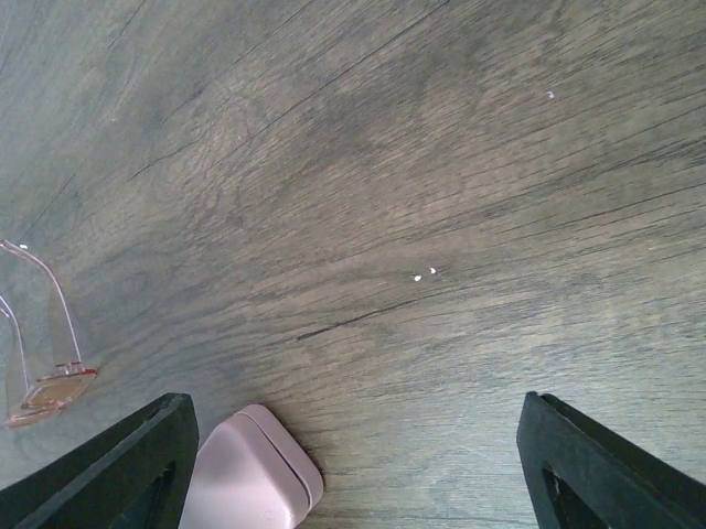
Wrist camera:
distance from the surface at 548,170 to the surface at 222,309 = 200mm
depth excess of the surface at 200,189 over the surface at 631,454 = 199mm
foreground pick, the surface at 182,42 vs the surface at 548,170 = The surface at 548,170
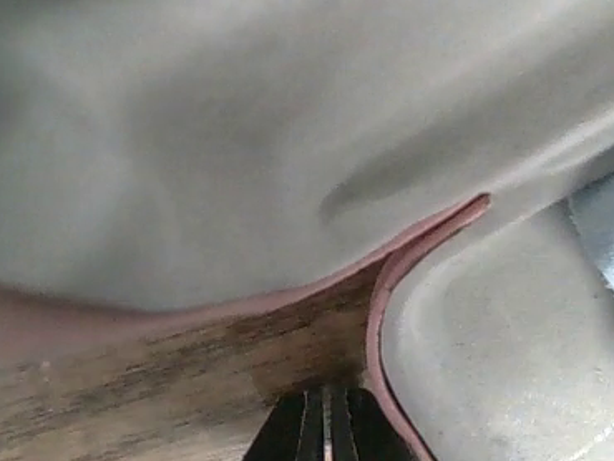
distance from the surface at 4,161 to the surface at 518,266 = 74mm
